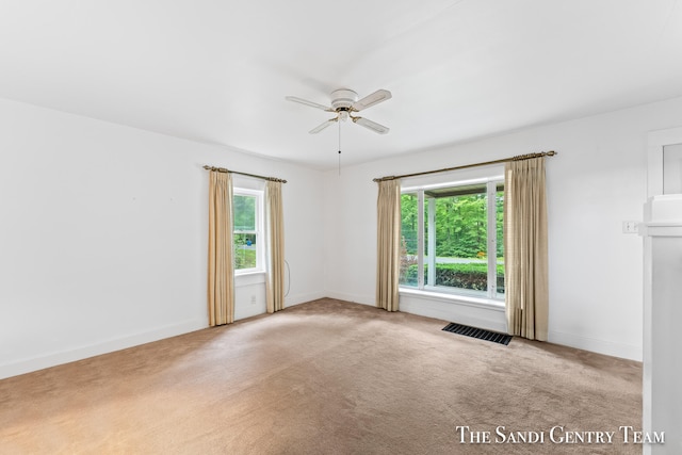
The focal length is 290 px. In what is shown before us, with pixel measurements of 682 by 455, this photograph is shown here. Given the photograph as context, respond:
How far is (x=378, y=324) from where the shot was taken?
4.22 meters

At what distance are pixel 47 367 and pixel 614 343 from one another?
5.89m

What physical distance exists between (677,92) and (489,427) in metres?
3.44

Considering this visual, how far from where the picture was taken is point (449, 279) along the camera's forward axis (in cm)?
468

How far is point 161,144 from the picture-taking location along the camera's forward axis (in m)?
3.78

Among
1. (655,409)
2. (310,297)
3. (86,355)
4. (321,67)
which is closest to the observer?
(655,409)

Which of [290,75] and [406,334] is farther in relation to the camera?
[406,334]

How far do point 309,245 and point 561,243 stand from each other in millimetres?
4001

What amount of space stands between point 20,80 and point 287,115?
2.22 m

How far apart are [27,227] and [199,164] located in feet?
6.27

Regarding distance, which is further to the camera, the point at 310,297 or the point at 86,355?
the point at 310,297

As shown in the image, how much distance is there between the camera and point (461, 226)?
4.48 meters

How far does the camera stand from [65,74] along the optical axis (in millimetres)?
2330

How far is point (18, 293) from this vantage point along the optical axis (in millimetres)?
2826

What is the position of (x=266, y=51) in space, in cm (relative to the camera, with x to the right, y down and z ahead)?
(-52, -124, 205)

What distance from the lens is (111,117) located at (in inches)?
127

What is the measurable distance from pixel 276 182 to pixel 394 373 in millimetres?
3584

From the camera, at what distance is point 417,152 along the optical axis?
15.5 feet

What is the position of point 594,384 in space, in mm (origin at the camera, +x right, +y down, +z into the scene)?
(2209, 1367, 2529)

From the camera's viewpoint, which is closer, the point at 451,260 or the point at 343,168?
the point at 451,260

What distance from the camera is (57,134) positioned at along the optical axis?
3043mm

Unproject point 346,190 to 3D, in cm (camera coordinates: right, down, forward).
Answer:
(12, -74, 573)

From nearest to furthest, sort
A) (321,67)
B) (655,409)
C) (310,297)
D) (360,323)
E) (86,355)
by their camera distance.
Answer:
(655,409) → (321,67) → (86,355) → (360,323) → (310,297)
